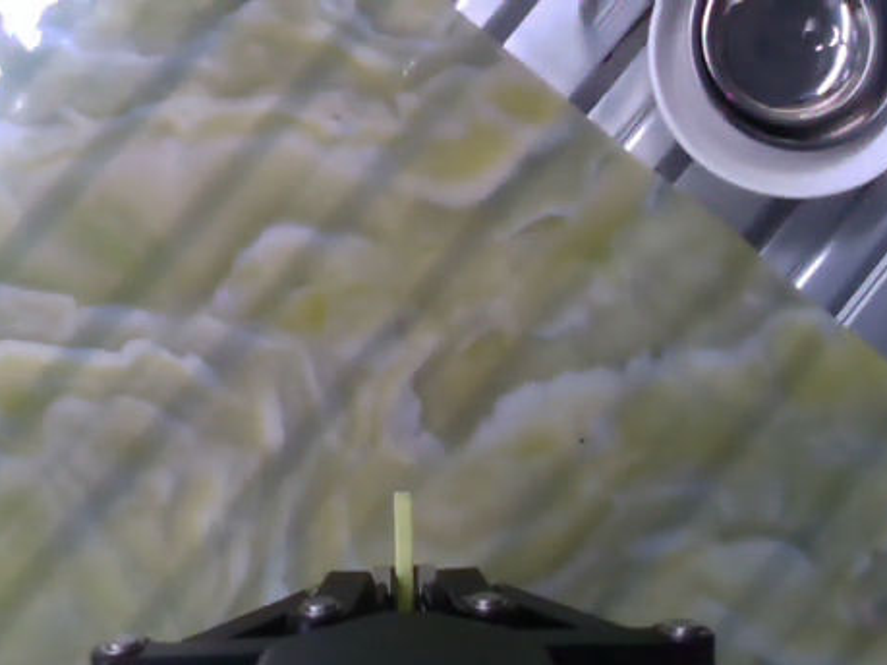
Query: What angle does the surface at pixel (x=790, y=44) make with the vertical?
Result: around 86°
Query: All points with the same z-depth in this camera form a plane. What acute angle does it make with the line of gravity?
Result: around 83°
